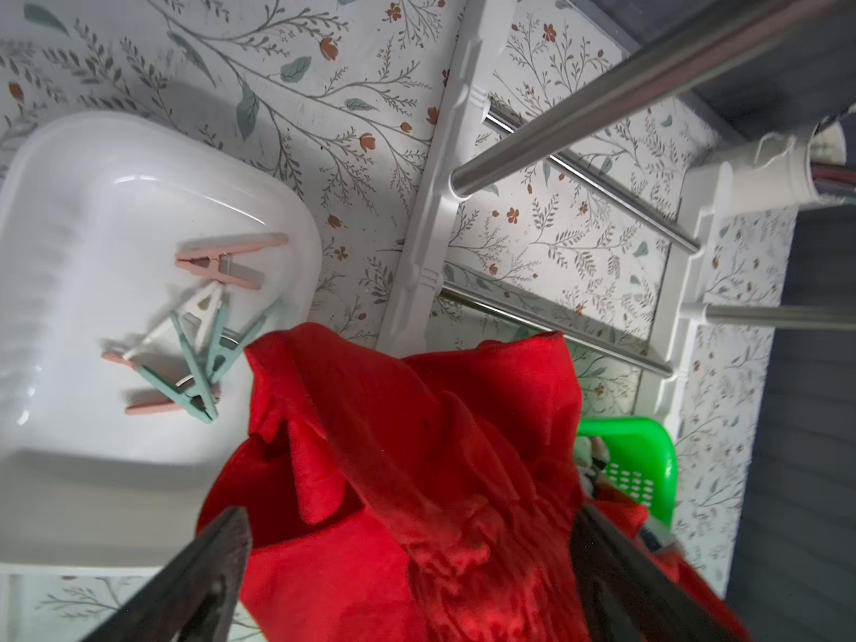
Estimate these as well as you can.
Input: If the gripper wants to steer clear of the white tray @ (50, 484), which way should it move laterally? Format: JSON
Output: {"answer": "right"}
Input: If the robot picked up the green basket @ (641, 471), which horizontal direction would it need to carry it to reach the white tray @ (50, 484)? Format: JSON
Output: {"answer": "left"}
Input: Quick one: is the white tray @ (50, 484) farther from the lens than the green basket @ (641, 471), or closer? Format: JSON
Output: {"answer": "closer"}
